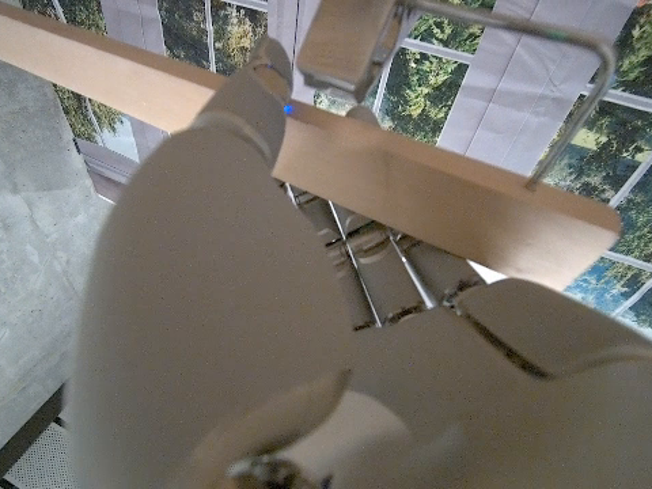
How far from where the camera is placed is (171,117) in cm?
15.5

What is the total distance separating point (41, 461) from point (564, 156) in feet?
5.709

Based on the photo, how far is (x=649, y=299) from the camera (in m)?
0.569

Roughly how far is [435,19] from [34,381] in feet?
5.187

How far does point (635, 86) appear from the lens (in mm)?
437

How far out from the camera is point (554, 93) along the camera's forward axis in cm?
46.4

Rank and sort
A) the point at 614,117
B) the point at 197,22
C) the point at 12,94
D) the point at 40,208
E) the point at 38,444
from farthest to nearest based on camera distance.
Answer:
the point at 38,444
the point at 40,208
the point at 12,94
the point at 197,22
the point at 614,117

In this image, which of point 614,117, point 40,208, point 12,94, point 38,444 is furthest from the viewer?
point 38,444

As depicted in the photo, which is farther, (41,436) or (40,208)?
(41,436)

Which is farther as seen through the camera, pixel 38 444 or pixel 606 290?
pixel 38 444

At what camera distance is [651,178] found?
0.482 meters

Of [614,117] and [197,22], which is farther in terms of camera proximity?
[197,22]

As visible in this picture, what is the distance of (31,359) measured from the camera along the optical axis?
1011 millimetres

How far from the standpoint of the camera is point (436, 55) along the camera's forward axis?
47.9cm

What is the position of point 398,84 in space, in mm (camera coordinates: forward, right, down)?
(515, 117, -241)

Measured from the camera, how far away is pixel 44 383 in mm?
1083

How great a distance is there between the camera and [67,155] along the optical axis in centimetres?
92.7

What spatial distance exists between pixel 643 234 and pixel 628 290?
10.5cm

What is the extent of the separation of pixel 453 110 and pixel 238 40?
39.6 cm

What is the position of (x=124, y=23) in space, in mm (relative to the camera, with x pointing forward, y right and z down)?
(607, -420, -420)

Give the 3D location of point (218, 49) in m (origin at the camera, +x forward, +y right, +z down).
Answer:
(0.575, -0.209, -0.343)

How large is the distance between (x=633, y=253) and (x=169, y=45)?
0.915m

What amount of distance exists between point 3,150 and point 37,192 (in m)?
0.142
